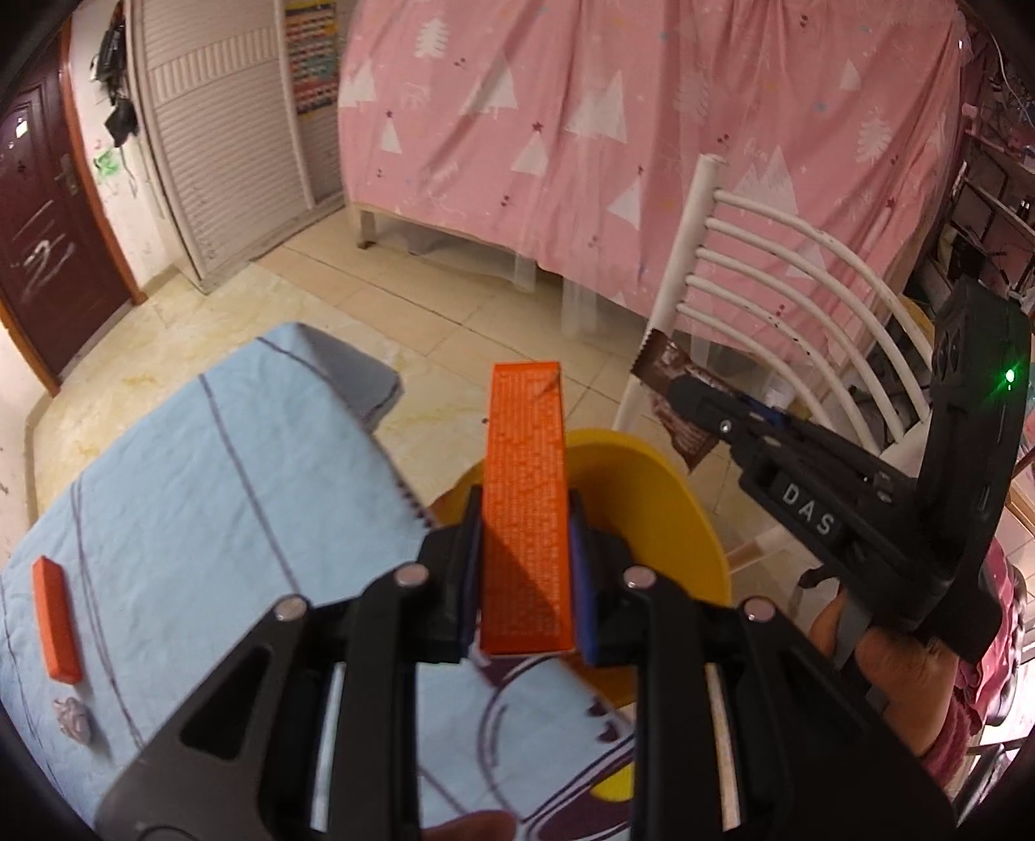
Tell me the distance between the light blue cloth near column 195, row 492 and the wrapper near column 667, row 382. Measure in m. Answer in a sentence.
The segment joining the light blue cloth and the wrapper has a length of 0.276 metres.
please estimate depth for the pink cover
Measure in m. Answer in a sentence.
The z-distance from the camera to the pink cover is 0.828 metres.
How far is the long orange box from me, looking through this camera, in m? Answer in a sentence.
The z-distance from the camera to the long orange box is 0.108 metres.
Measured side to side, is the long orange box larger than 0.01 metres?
Yep
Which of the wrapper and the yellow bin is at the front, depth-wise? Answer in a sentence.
Comparing the wrapper and the yellow bin, the smaller distance from the camera belongs to the wrapper.
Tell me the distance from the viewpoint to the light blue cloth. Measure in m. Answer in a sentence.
Along the camera's viewing axis, the light blue cloth is 0.175 metres out.
